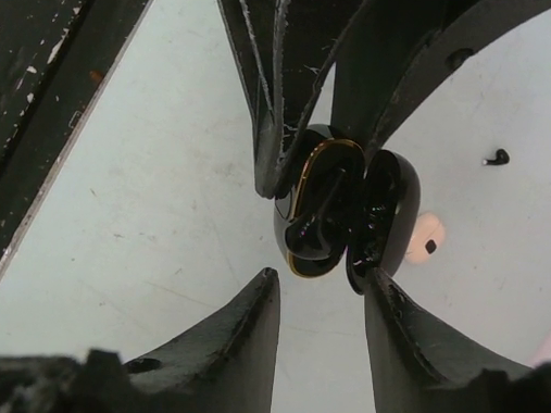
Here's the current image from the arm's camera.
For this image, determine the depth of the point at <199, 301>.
around 41.7cm
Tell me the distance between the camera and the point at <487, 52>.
around 44.8cm
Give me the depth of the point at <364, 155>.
around 15.7cm
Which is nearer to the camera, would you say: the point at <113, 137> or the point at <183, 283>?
the point at <113, 137>
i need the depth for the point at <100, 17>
around 32.0cm
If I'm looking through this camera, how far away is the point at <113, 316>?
around 39.1cm
